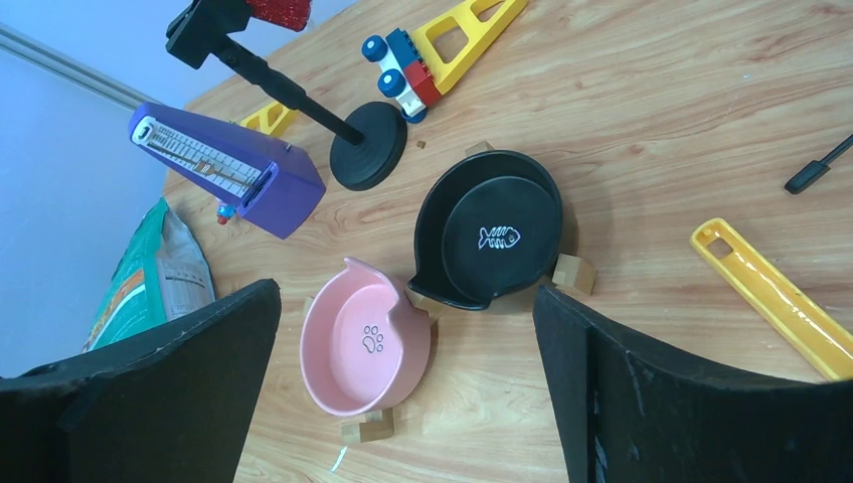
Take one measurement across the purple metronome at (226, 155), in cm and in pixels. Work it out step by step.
Physical size ≈ 8.5 cm
Edges: (206, 190), (244, 127)
Size in pixels = √((244 - 206)² + (190 - 127)²) = 74 px
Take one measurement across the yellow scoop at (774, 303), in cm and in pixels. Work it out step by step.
Physical size ≈ 2.3 cm
Edges: (763, 315), (793, 284)
Size in pixels = √((793 - 763)² + (315 - 284)²) = 43 px
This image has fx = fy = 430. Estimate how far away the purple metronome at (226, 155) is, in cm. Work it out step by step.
Distance from the camera = focal length · physical size / size in pixels = 430 · 8.5 / 74 = 49.4 cm
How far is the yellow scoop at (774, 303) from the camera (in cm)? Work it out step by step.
Distance from the camera = focal length · physical size / size in pixels = 430 · 2.3 / 43 = 23.0 cm
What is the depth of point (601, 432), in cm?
9.2
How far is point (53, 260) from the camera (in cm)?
74.1
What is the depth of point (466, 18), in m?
0.451
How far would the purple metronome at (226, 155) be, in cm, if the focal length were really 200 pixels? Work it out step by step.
Distance from the camera = focal length · physical size / size in pixels = 200 · 8.5 / 74 = 23.0 cm
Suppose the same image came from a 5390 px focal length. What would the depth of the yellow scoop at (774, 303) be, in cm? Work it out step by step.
Distance from the camera = focal length · physical size / size in pixels = 5390 · 2.3 / 43 = 288.3 cm
